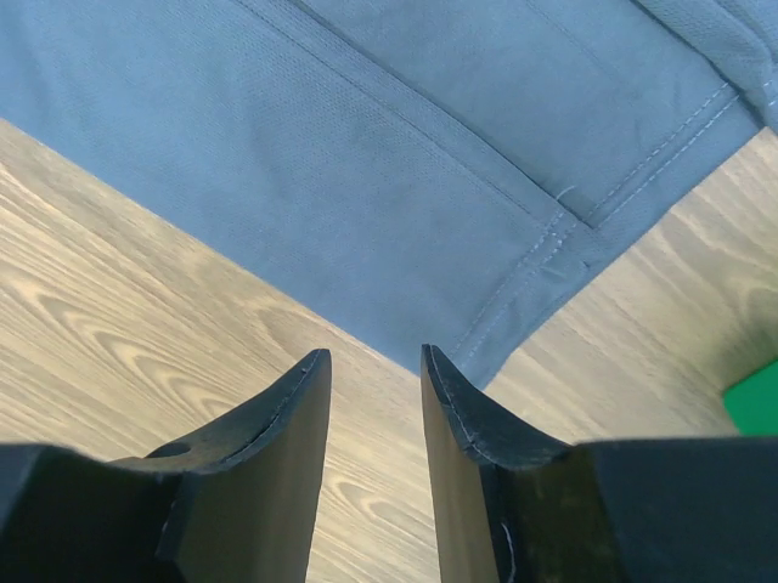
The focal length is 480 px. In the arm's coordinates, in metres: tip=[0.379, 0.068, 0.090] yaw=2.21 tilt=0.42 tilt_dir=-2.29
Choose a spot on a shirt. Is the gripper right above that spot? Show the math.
Shirt: pixel (401, 159)
Going straight down, the gripper lands at: (392, 278)
Gap right in the image: about 0.004 m
Gap up in the image: about 0.049 m
Image right, in the arm's axes = (cos(yaw), sin(yaw)) = (cos(2.21), sin(2.21)) = (-0.597, 0.803)
Image up, in the arm's axes = (-sin(yaw), cos(yaw)) = (-0.803, -0.597)
Move = gap right * image right + gap up * image up = 0.004 * (-0.597, 0.803) + 0.049 * (-0.803, -0.597) = (-0.042, -0.026) m
New position = tip + move = (0.379, 0.068) + (-0.042, -0.026) = (0.337, 0.042) m
Distance to move = sqrt((-0.042)^2 + (-0.026)^2) = 0.049 m
Lined up (within 0.02 m)? 0.049 >= 0.02, so no
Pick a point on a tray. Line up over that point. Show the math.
Tray: pixel (756, 407)
Going straight down, the gripper lands at: (392, 278)
Gap right in the image: about 0.153 m
Gap up in the image: about -0.049 m
Image right, in the arm's axes = (cos(yaw), sin(yaw)) = (cos(2.21), sin(2.21)) = (-0.597, 0.803)
Image up, in the arm's axes = (-sin(yaw), cos(yaw)) = (-0.803, -0.597)
Move = gap right * image right + gap up * image up = 0.153 * (-0.597, 0.803) + (-0.049) * (-0.803, -0.597) = (-0.052, 0.152) m
New position = tip + move = (0.379, 0.068) + (-0.052, 0.152) = (0.327, 0.220) m
Distance to move = sqrt((-0.052)^2 + 0.152^2) = 0.161 m
Lined up before the move (within 0.02 m)? 0.161 >= 0.02, so no
